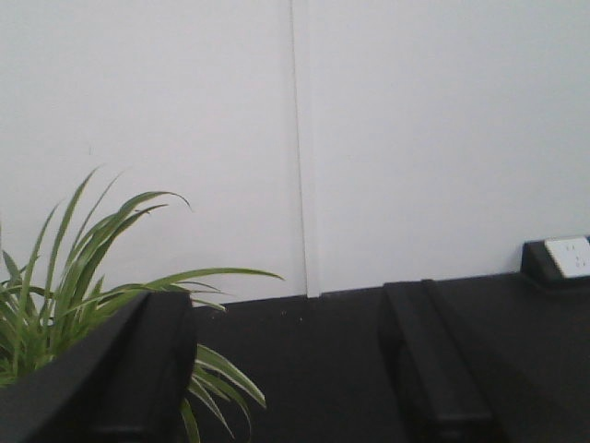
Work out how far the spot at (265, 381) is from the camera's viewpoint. Close to 677 millimetres.
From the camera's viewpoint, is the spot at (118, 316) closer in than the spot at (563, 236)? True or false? true
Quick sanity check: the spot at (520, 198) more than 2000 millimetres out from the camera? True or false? false
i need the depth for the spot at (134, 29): It's about 731 millimetres away.
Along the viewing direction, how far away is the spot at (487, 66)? It's 814 millimetres away.
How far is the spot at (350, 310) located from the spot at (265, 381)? Close to 230 millimetres.
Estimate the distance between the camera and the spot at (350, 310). Close to 839 millimetres.
